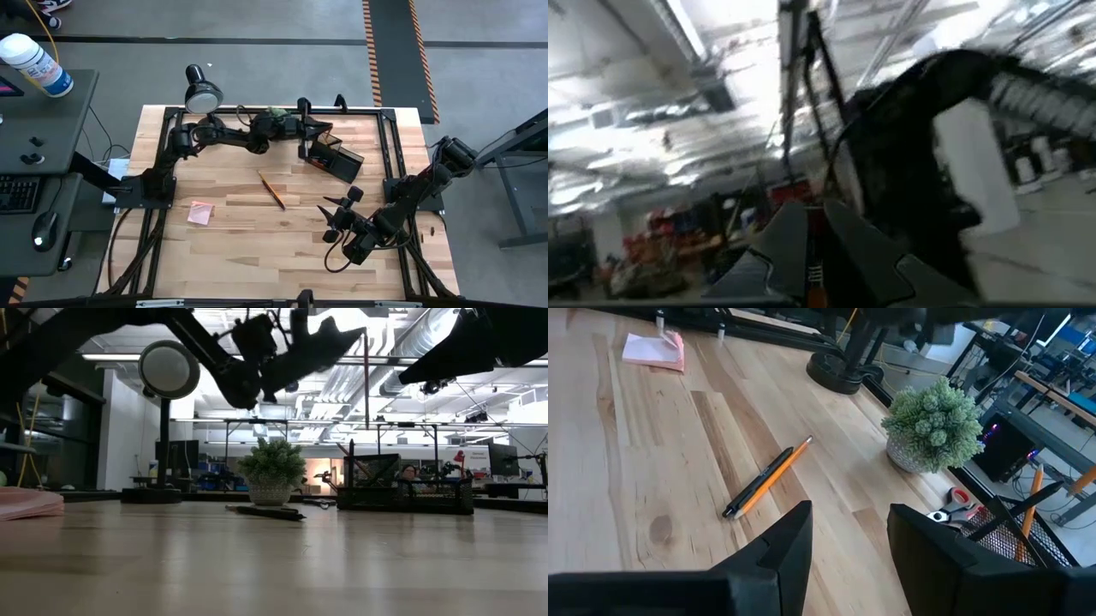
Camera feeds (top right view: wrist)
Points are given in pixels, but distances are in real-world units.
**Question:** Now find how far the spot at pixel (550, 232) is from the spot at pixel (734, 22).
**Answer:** 3.54 metres

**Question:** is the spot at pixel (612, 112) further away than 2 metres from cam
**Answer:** Yes

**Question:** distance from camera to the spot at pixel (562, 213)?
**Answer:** 4.96 metres

